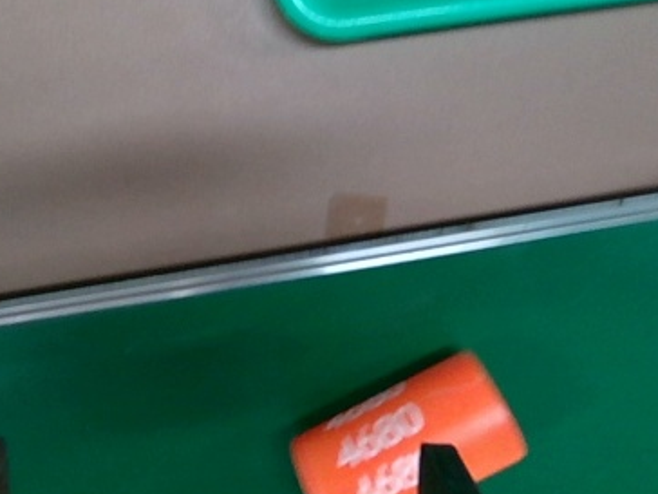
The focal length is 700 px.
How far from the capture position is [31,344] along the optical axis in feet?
0.898

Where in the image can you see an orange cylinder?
(407, 447)

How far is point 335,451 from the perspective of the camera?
28.1 centimetres

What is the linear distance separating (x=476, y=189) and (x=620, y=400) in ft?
0.378

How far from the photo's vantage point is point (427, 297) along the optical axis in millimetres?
292

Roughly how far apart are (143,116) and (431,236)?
5.65 inches

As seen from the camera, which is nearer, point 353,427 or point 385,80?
point 353,427

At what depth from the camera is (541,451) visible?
318mm

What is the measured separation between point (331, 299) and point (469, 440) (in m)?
0.075

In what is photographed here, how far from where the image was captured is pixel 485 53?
338 millimetres

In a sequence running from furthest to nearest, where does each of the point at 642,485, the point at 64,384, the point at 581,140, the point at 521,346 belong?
the point at 581,140 → the point at 642,485 → the point at 521,346 → the point at 64,384

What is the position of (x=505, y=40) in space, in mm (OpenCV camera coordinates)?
(84, -99, 337)

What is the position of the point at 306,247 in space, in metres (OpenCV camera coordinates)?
(-0.012, 0.000, 0.352)

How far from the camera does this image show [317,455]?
0.927 feet

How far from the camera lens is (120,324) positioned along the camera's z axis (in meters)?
0.276

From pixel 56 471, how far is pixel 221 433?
72mm

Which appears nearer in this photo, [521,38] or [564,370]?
[564,370]

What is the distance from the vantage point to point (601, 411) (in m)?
0.317
